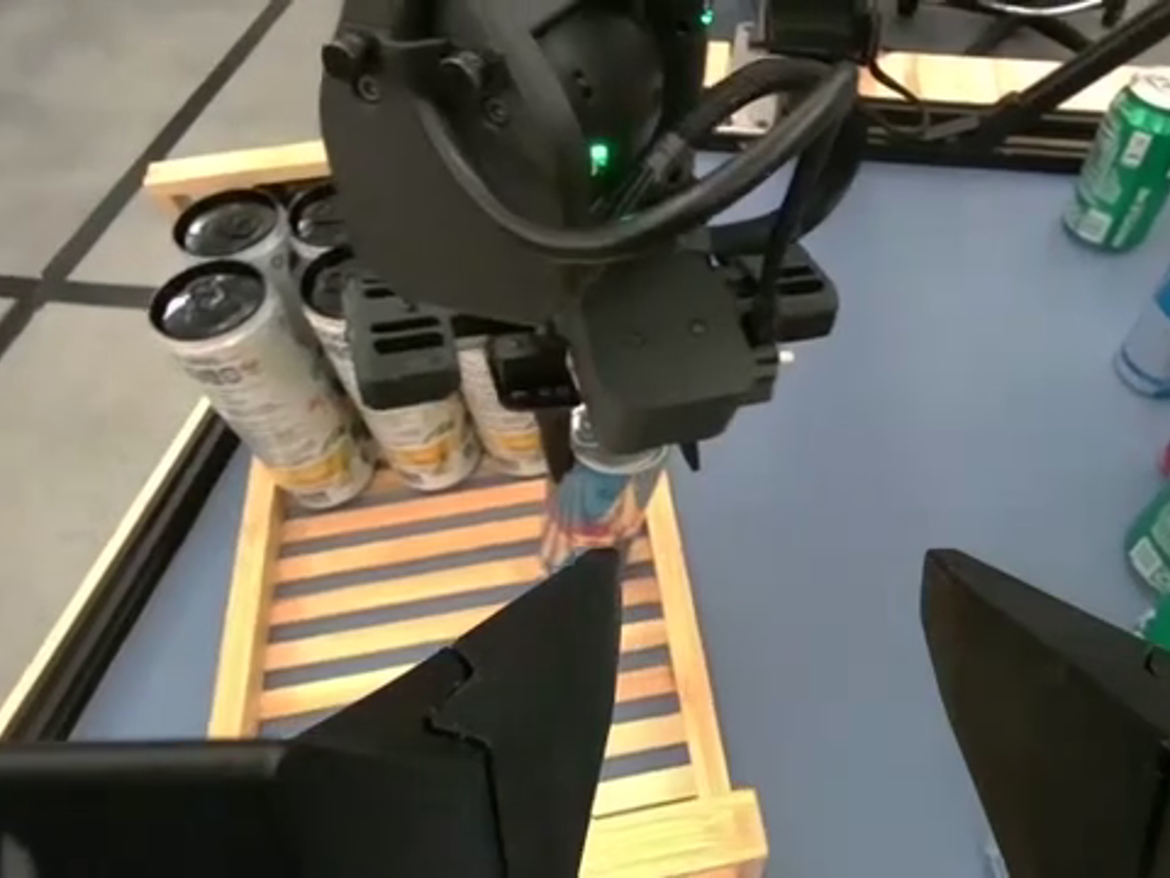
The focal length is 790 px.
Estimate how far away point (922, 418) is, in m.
0.527
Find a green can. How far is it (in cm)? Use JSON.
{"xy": [1161, 108], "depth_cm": 52.3}
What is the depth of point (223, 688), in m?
0.412
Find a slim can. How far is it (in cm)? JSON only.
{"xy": [218, 318], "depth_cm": 37.5}
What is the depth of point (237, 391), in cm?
38.9
